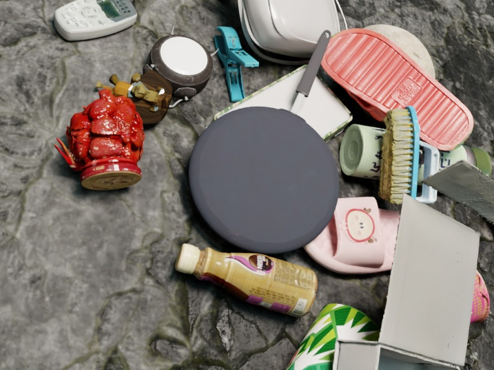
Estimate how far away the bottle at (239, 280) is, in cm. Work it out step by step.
Edges: (178, 254), (315, 296)
Real span ≈ 17.0 cm
Apparent span = √((315 - 178)² + (296 - 254)²) = 143 px
Focal length ≈ 630 px
Depth = focal length × real span / apparent span = 630 × 17.0 / 143 = 74.9 cm
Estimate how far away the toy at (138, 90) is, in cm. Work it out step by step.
Edges: (111, 75), (165, 115)
Real span ≈ 8.8 cm
Apparent span = √((165 - 111)² + (115 - 75)²) = 67 px
Depth = focal length × real span / apparent span = 630 × 8.8 / 67 = 82.7 cm
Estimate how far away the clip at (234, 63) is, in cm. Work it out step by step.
Edges: (220, 26), (242, 99)
Real span ≈ 11.2 cm
Apparent span = √((242 - 220)² + (99 - 26)²) = 76 px
Depth = focal length × real span / apparent span = 630 × 11.2 / 76 = 92.8 cm
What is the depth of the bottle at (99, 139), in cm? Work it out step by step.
Edges: (103, 88), (103, 190)
Real span ≈ 12.3 cm
Apparent span = 190 - 88 = 102 px
Depth = focal length × real span / apparent span = 630 × 12.3 / 102 = 76.0 cm
